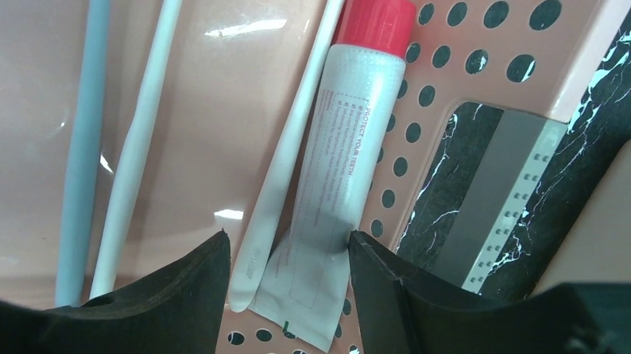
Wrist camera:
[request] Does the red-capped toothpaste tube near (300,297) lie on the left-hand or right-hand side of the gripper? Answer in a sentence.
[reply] For alignment with the red-capped toothpaste tube near (300,297), the direction of travel is right.
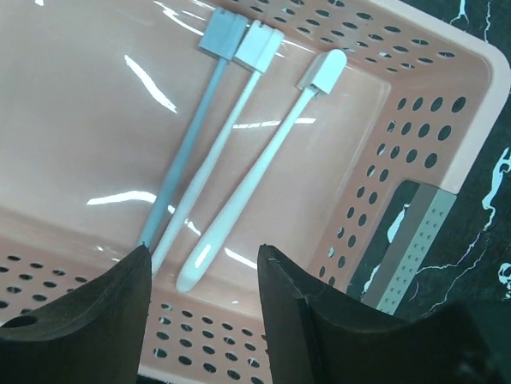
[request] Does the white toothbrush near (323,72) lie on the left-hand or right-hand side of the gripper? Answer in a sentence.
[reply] For alignment with the white toothbrush near (323,72), the direction of travel is right.
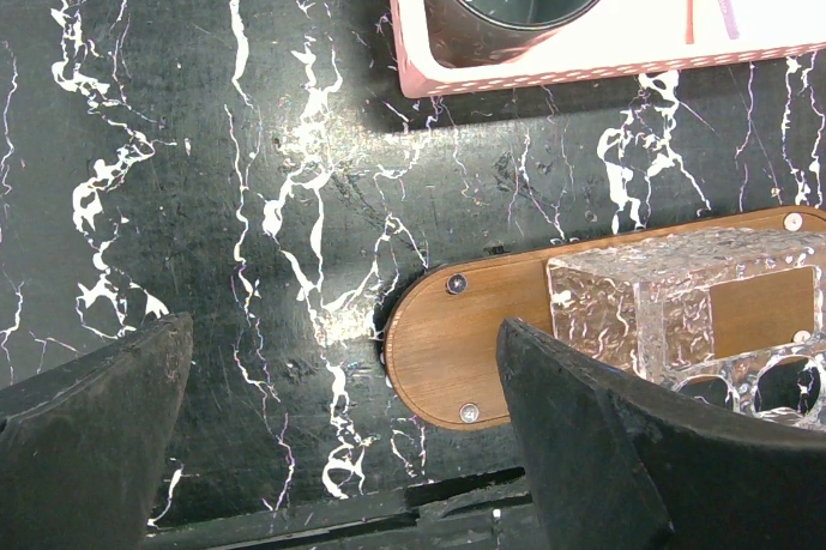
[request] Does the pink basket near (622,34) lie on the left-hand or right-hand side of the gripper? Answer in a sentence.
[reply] For alignment with the pink basket near (622,34), the direction of travel is right.
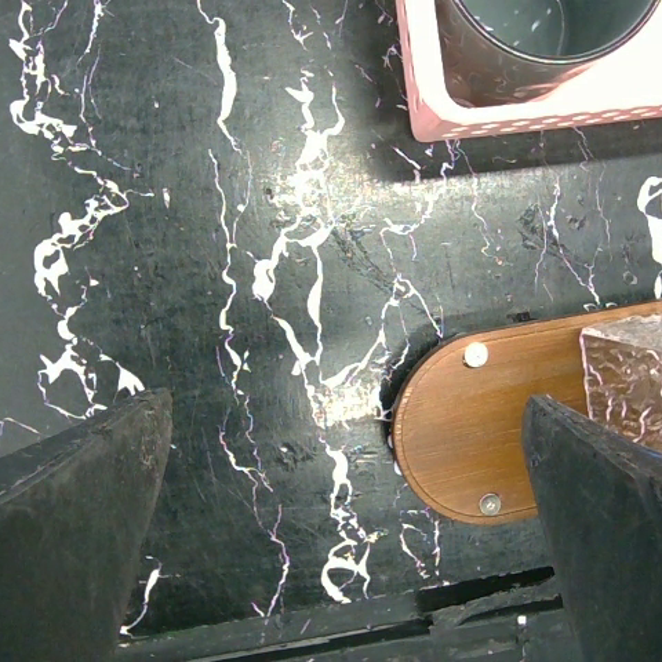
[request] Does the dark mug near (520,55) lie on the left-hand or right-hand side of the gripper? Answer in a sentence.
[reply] For alignment with the dark mug near (520,55), the direction of travel is right.
